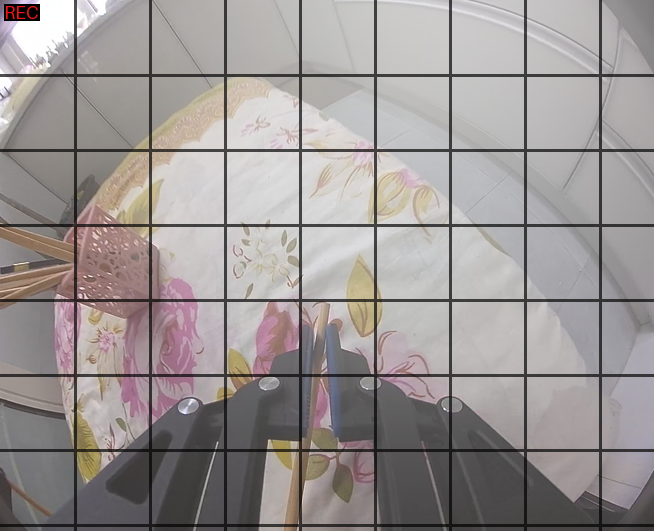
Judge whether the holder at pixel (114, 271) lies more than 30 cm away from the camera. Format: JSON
{"answer": false}
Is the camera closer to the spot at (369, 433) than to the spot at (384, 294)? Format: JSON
{"answer": true}
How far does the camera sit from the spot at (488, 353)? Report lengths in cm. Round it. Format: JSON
{"answer_cm": 13}
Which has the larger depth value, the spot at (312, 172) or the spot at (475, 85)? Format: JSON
{"answer": "spot at (475, 85)"}
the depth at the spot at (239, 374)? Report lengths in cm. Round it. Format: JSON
{"answer_cm": 17}
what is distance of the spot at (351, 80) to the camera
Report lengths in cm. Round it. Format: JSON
{"answer_cm": 81}
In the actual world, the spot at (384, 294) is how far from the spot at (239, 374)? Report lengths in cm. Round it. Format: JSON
{"answer_cm": 12}
